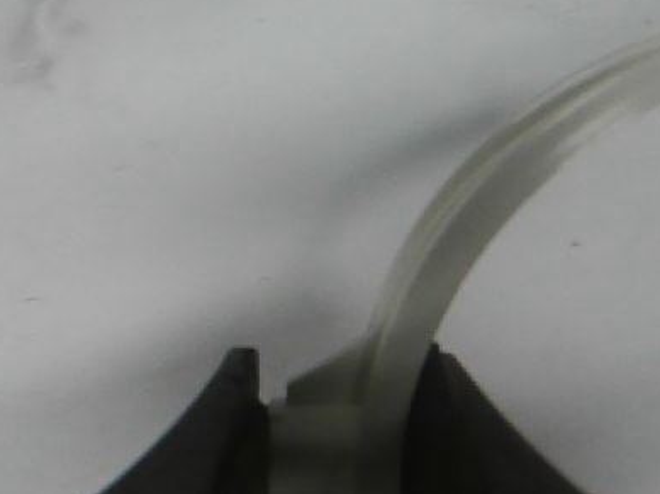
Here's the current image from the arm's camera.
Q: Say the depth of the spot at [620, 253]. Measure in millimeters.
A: Roughly 218 mm
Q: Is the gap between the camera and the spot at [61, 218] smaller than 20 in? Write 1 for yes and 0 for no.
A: 1
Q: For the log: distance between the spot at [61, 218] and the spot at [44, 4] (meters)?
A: Roughly 0.054 m
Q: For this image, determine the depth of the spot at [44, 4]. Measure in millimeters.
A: Roughly 211 mm
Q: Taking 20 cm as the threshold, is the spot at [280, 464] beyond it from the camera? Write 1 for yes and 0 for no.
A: 0
